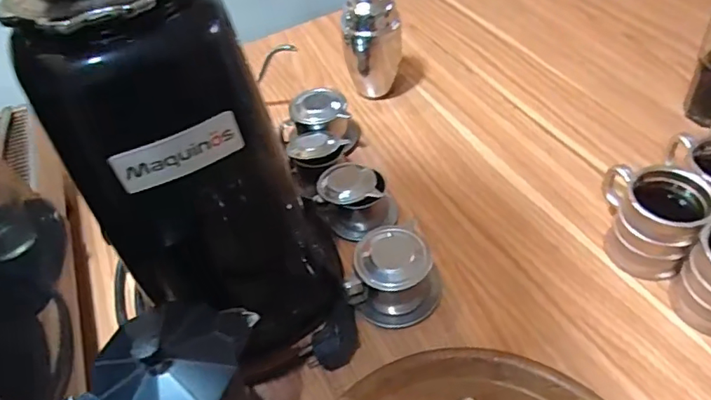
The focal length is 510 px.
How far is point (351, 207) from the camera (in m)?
0.555
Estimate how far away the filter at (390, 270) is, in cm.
49.6
